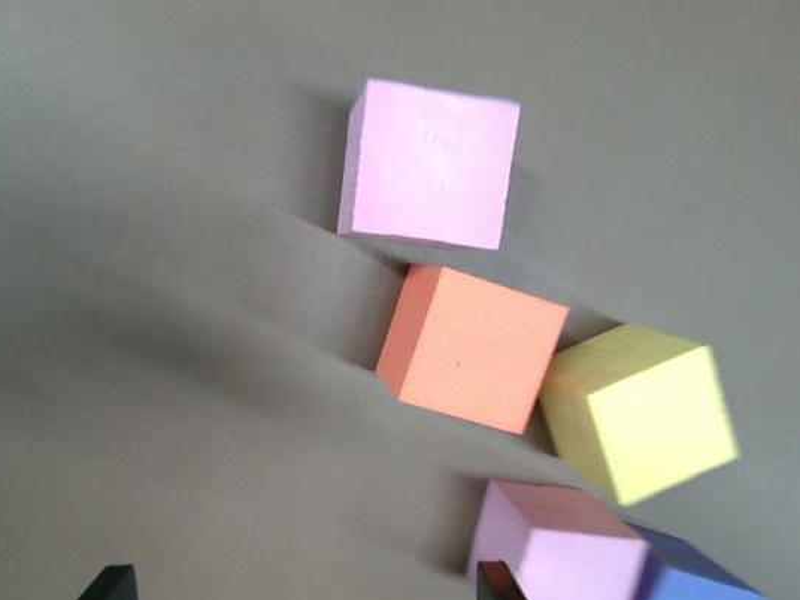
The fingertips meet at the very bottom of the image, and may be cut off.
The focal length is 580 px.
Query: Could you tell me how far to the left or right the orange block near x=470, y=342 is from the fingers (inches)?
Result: 2.5 in to the right
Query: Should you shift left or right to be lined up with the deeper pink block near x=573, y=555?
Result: right
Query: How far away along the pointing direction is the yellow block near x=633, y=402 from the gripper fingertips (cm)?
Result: 9.9 cm
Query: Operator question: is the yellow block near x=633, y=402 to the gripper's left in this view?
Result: no
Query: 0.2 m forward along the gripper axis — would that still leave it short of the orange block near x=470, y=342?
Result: no
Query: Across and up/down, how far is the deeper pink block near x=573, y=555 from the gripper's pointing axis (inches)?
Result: 4.7 in to the right, then 1.8 in down
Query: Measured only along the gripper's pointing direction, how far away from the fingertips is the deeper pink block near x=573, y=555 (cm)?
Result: 10.4 cm
